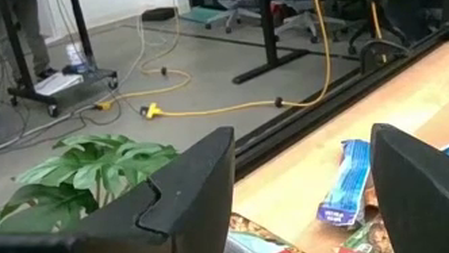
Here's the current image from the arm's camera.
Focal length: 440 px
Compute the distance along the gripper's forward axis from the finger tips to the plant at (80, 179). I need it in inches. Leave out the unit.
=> 5.6
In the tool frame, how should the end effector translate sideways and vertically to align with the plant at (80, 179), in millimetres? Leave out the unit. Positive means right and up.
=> (-128, -107)
